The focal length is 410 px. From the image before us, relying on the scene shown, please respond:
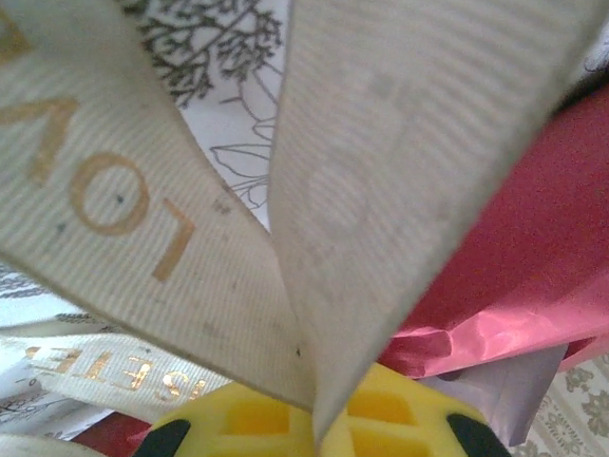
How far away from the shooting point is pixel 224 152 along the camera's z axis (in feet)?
0.214

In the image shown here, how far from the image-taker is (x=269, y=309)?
6.5cm

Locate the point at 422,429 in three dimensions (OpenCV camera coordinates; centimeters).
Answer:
(1.7, 3.0, 6.1)

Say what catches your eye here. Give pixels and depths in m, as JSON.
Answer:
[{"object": "ribbon", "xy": [94, 193], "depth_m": 0.045}]

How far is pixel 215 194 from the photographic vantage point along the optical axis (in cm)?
6.2

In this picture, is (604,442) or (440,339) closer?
(440,339)

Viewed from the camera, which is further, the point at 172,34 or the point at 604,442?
the point at 604,442

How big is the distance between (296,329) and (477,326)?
0.062 metres

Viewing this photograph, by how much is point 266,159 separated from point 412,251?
0.038m

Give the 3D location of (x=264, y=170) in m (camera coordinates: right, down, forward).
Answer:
(-0.007, -0.011, 0.076)

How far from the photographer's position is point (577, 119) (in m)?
0.112

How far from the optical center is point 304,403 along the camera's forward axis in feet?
0.206

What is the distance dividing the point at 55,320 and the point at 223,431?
1.73 inches

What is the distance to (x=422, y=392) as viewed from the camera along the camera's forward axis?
0.071m

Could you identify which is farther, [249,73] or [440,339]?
[440,339]

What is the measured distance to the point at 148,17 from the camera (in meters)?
0.040

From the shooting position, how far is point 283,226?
2.66 inches
